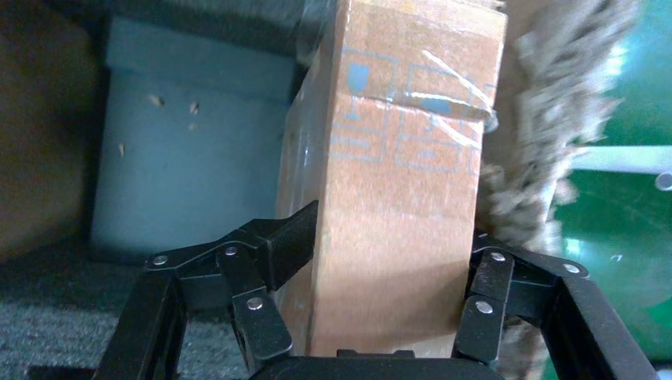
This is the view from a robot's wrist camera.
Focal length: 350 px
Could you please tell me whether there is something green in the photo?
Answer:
Yes, on the right side.
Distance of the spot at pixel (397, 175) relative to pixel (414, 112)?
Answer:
About 0.021m.
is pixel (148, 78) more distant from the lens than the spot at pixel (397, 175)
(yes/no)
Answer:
yes
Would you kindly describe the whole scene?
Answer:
A black gripper is positioned around a brown cardboard box with faint blue printing and some clear tape near its top. To the left is a dark blue-grey, box-like object with a few small specks on it, next to a grey textured surface. On the right are a frayed, light-coloured fibrous material and a shiny green surface with a pale strip.
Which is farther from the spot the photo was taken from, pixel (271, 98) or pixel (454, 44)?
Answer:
It's pixel (271, 98).
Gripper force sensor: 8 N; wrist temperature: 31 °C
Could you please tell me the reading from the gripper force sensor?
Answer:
The gripper force sensor reads 8 N.
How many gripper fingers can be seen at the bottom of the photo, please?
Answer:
There are two gripper fingers in view.
